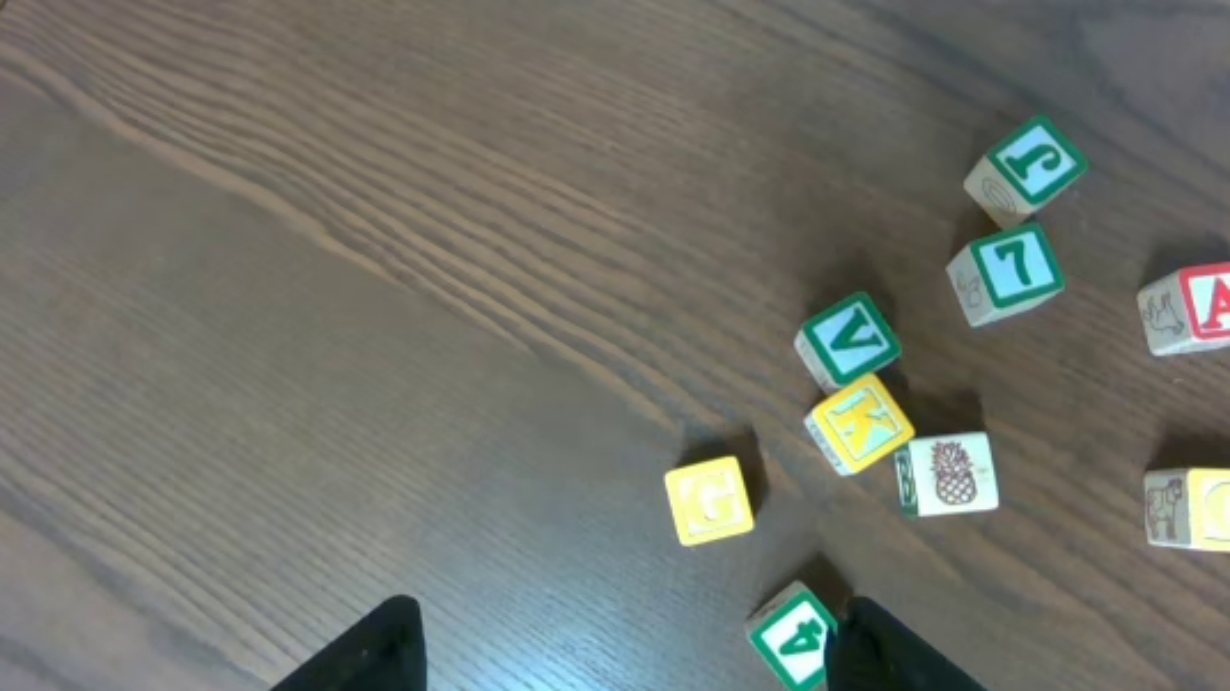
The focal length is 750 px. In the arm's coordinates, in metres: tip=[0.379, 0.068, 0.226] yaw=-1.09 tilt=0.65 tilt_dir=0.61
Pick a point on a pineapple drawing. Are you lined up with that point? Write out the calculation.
Pineapple drawing: pixel (948, 455)
Going straight down, the gripper lands at: (671, 558)
Error right in the picture ≈ 0.109 m
Error up in the picture ≈ 0.040 m
Picture right, in the arm's axes = (cos(yaw), sin(yaw)) = (cos(-1.09), sin(-1.09)) = (0.462, -0.887)
Picture up, in the arm's axes = (-sin(yaw), cos(yaw)) = (0.887, 0.462)
Move = error right · picture right + error up · picture up = 0.109 · (0.462, -0.887) + 0.040 · (0.887, 0.462) = (0.086, -0.078) m
Target = tip + move = (0.379, 0.068) + (0.086, -0.078) = (0.465, -0.010) m
Distance to move = √(0.086² + (-0.078)²) = 0.116 m
Lined up (within 0.02 m)? 0.116 ≥ 0.02, so no
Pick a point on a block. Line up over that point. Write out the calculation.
Block: pixel (847, 345)
Going straight down, the gripper lands at: (671, 558)
Error right in the picture ≈ 0.073 m
Error up in the picture ≈ 0.085 m
Picture right, in the arm's axes = (cos(yaw), sin(yaw)) = (cos(-1.09), sin(-1.09)) = (0.462, -0.887)
Picture up, in the arm's axes = (-sin(yaw), cos(yaw)) = (0.887, 0.462)
Move = error right · picture right + error up · picture up = 0.073 · (0.462, -0.887) + 0.085 · (0.887, 0.462) = (0.109, -0.025) m
Target = tip + move = (0.379, 0.068) + (0.109, -0.025) = (0.488, 0.043) m
Distance to move = √(0.109² + (-0.025)²) = 0.112 m
Lined up already (within 0.02 m)? 0.112 ≥ 0.02, so no
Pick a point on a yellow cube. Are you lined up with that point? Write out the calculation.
Yellow cube: pixel (857, 423)
Going straight down, the gripper lands at: (671, 558)
Error right in the picture ≈ 0.075 m
Error up in the picture ≈ 0.053 m
Picture right, in the arm's axes = (cos(yaw), sin(yaw)) = (cos(-1.09), sin(-1.09)) = (0.462, -0.887)
Picture up, in the arm's axes = (-sin(yaw), cos(yaw)) = (0.887, 0.462)
Move = error right · picture right + error up · picture up = 0.075 · (0.462, -0.887) + 0.053 · (0.887, 0.462) = (0.082, -0.042) m
Target = tip + move = (0.379, 0.068) + (0.082, -0.042) = (0.461, 0.026) m
Distance to move = √(0.082² + (-0.042)²) = 0.092 m
Lined up (within 0.02 m)? 0.092 ≥ 0.02, so no
